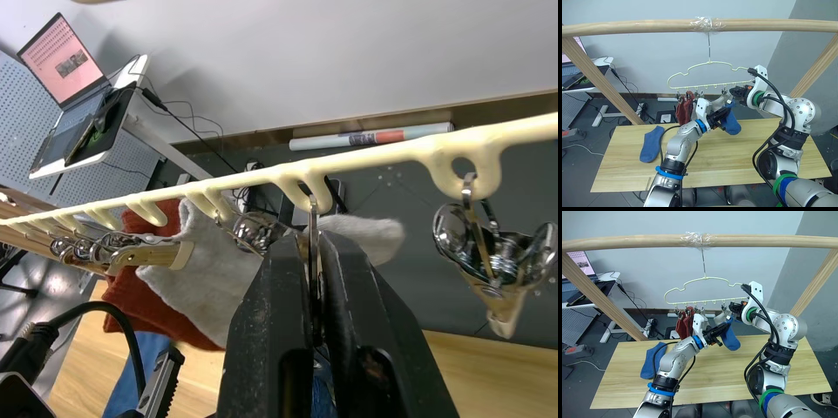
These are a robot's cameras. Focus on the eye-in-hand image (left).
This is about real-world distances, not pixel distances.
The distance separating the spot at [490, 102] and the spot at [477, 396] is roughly 38.4 inches.
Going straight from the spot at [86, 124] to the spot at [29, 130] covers 21.1 inches.
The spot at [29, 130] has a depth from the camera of 54.8 inches.
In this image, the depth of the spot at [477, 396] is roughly 9.9 inches.
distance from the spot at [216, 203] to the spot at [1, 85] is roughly 66.0 inches
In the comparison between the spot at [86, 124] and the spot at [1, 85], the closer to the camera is the spot at [86, 124].
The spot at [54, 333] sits 7.1 inches from the camera.
